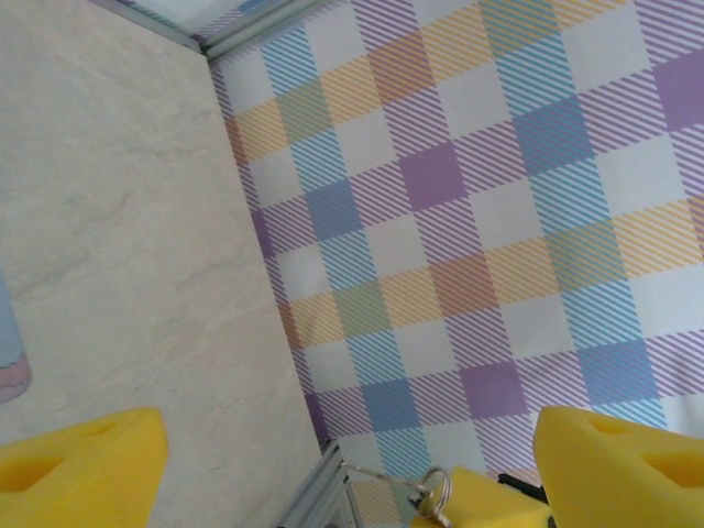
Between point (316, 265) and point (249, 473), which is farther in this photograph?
point (316, 265)

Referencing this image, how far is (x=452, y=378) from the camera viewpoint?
70.4cm

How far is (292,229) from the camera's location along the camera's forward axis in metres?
0.773

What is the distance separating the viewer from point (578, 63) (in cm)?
58.6

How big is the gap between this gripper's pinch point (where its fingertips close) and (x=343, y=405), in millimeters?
720

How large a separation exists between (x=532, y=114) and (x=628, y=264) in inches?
9.80

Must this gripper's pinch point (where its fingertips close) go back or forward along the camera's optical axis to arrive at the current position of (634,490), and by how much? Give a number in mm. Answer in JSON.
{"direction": "back", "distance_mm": 30}

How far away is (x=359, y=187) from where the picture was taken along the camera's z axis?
0.719 m

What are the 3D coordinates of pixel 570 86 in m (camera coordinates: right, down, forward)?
(0.311, -0.248, 0.593)

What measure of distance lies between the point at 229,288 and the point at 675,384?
0.641m

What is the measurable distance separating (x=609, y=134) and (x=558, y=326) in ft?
0.911

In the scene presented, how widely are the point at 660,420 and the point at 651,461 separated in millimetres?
695

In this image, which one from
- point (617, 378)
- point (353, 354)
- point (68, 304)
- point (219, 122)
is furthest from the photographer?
point (353, 354)

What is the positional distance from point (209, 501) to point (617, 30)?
783 mm

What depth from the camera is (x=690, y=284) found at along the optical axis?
1.881 feet

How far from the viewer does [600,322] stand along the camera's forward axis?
24.29 inches

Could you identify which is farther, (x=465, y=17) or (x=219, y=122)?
(x=219, y=122)

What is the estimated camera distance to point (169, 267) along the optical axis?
1.745ft

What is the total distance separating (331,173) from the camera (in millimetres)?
733

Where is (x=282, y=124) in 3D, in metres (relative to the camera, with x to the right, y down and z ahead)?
(-0.111, -0.246, 0.755)

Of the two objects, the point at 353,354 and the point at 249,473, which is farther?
the point at 353,354

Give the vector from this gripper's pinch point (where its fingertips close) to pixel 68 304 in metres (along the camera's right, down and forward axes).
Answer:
(-0.263, 0.001, 0.312)

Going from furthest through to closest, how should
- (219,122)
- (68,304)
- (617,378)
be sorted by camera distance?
(219,122), (617,378), (68,304)

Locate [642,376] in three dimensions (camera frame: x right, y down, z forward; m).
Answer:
(0.422, 0.158, 0.607)

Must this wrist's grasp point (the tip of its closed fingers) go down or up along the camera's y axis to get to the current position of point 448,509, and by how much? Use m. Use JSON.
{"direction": "down", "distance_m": 0.035}

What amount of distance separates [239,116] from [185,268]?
357 mm

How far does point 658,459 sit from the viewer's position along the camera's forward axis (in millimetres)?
69
